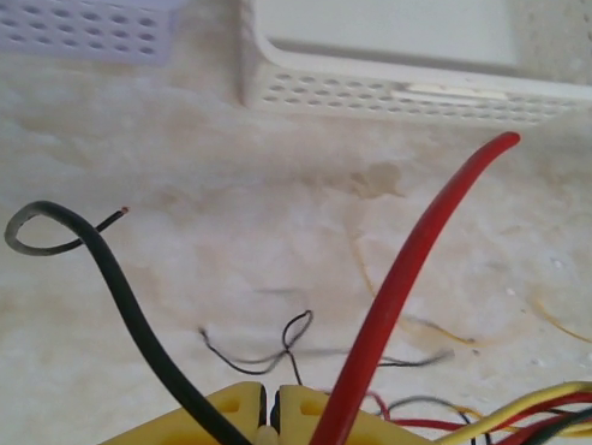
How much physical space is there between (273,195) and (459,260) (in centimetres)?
14.5

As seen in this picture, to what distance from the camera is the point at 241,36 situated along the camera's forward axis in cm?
31.9

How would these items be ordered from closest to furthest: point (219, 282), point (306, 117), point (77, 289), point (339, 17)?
point (77, 289)
point (219, 282)
point (306, 117)
point (339, 17)

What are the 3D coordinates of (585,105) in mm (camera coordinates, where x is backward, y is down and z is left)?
(-332, -79, -196)

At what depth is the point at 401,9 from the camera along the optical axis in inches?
15.08

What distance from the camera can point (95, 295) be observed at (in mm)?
269

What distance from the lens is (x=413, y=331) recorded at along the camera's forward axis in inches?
12.78

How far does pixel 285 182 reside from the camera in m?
0.322

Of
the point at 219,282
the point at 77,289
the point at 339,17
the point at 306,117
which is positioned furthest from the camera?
the point at 339,17

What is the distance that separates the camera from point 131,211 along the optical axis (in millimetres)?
286

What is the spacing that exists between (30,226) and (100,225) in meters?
0.039

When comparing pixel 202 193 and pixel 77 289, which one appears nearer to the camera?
pixel 77 289

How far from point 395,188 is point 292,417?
286 millimetres

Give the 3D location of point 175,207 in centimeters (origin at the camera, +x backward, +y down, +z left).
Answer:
(-29.5, -0.9, 7.6)

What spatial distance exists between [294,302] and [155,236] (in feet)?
0.320

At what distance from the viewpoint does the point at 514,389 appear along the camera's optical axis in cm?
33.8

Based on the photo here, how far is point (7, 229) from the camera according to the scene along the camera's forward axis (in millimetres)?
258

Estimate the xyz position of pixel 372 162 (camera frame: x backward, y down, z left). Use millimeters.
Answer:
(-346, -43, -55)

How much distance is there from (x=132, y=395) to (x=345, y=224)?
17.3 cm

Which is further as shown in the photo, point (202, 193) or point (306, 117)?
point (306, 117)

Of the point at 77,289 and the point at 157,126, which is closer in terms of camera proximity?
the point at 77,289

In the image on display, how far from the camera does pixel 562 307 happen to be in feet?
1.203

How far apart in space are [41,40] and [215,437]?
0.284 metres
